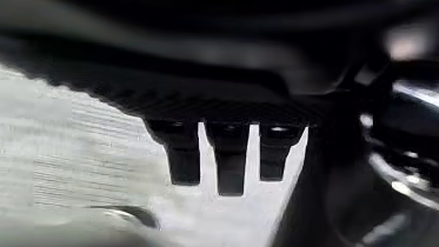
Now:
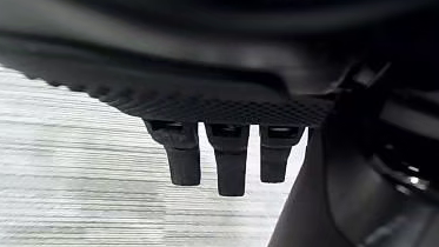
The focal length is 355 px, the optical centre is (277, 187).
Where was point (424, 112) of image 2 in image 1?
on the gripper
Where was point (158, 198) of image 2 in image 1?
hidden
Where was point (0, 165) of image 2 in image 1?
hidden
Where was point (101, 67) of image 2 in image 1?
on the gripper
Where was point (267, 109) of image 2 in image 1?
on the gripper
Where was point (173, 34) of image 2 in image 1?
on the gripper
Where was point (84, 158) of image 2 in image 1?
hidden
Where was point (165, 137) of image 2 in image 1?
on the gripper
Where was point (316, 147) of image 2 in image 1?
on the gripper
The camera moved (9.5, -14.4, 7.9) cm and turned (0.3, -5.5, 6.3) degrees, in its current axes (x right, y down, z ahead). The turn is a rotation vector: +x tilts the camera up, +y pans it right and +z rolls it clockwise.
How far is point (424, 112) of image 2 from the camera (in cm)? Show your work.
Match in image 1: it moves with the camera, so can't triangulate
Estimated depth ≈ 6.4 cm
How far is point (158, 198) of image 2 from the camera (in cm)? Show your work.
Match in image 1: hidden, so can't triangulate
Estimated depth ≈ 58.2 cm
